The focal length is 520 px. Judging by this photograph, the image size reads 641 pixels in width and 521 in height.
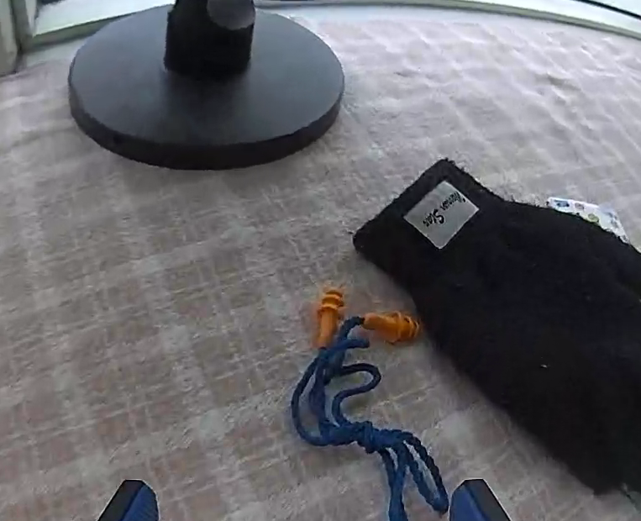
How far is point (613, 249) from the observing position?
0.24m

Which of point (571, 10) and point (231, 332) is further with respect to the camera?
point (571, 10)

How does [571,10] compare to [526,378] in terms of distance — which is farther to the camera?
[571,10]

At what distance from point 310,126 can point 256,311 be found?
0.12 metres

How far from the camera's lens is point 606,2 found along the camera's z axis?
1.997 feet

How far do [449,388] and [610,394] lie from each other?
0.239 feet

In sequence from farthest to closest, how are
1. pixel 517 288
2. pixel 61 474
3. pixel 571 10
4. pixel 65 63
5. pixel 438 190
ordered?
pixel 571 10 → pixel 65 63 → pixel 438 190 → pixel 517 288 → pixel 61 474

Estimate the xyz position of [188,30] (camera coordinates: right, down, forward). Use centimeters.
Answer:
(-7.3, -13.4, 27.0)

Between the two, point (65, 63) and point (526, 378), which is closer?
point (526, 378)

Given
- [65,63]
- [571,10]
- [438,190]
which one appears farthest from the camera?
[571,10]

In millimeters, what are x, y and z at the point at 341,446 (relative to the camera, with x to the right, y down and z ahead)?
(9, 72, 193)

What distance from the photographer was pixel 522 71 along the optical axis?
42.9 cm

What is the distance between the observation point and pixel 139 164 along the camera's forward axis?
0.866 feet

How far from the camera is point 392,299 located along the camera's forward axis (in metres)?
0.24

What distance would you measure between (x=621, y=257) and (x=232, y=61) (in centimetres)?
24.2

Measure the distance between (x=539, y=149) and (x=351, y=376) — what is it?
244 millimetres

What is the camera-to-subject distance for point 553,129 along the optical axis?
0.38 m

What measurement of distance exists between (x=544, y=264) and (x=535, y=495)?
111 mm

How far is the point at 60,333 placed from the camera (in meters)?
0.20

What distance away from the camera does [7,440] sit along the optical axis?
0.543 feet

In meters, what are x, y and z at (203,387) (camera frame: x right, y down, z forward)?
(-0.047, 0.050, 0.197)

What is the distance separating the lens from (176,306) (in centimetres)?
21.6

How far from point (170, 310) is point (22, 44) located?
252mm
